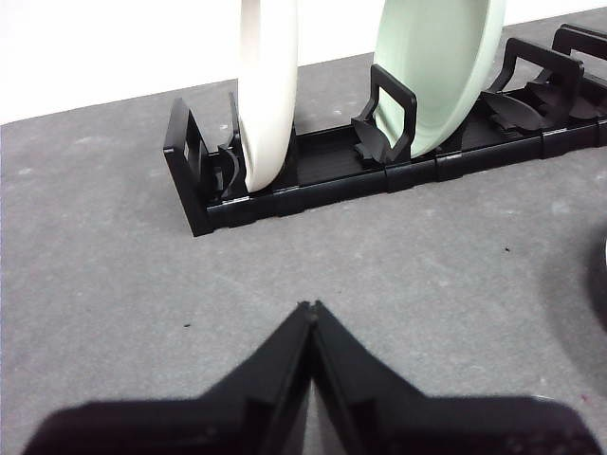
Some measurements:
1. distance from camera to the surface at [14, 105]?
roughly 26.5 inches
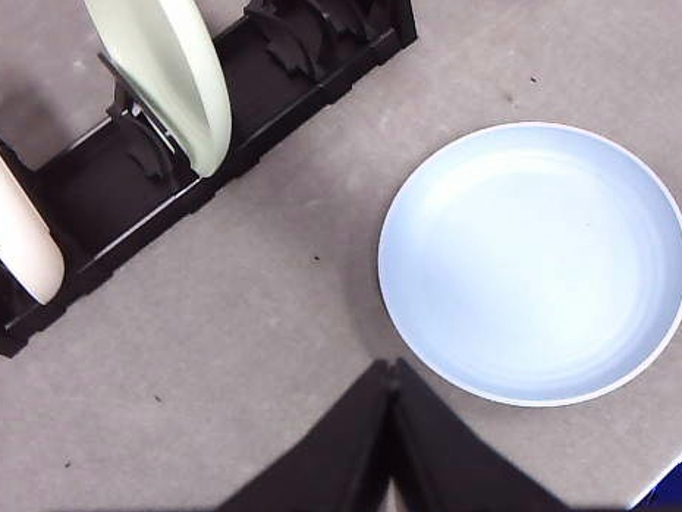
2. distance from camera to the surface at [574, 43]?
roughly 20.0 inches
